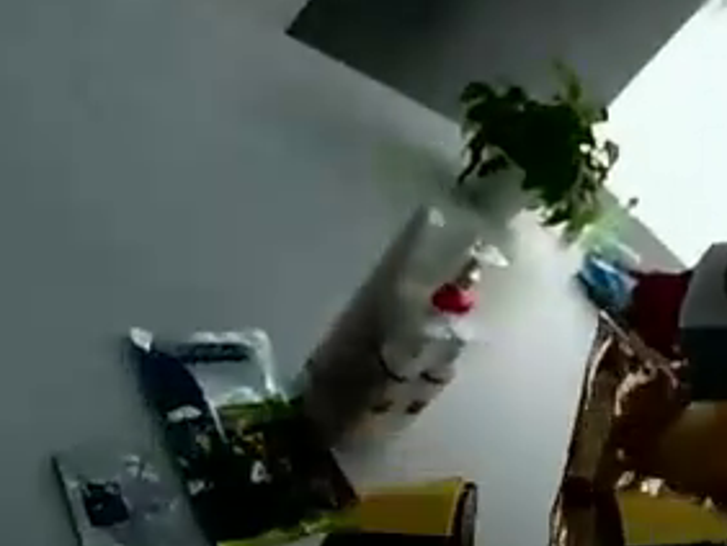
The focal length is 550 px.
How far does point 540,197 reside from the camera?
1.11m

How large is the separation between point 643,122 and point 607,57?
413 mm

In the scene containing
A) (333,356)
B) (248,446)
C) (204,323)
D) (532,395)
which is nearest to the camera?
(248,446)

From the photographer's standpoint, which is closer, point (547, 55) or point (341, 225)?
point (341, 225)

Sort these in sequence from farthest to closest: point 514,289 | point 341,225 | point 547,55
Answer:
point 547,55 → point 514,289 → point 341,225

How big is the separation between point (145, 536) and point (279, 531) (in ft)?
0.28

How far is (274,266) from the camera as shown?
0.52 meters

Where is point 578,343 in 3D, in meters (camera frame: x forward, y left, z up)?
(0.859, -0.356, -0.123)

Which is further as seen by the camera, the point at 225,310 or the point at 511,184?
the point at 511,184

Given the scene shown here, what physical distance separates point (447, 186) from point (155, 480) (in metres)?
0.94

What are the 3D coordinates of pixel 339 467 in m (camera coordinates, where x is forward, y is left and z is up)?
(0.370, 0.023, -0.136)

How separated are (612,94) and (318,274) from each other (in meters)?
2.42

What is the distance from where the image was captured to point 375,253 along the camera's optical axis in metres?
0.67

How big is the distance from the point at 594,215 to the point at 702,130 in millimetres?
1500

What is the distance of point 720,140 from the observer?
2065 millimetres

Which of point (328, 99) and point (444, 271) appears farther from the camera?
point (328, 99)

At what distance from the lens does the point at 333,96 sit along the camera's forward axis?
1108 mm

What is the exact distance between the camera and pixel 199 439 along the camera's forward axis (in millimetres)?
320

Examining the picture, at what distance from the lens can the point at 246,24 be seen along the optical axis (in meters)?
1.12

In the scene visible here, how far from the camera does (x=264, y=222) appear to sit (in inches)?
22.39

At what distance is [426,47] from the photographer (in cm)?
310.4

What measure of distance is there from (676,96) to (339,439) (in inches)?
100.66

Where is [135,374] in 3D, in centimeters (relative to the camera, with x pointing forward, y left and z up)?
(32.9, 15.2, -6.5)
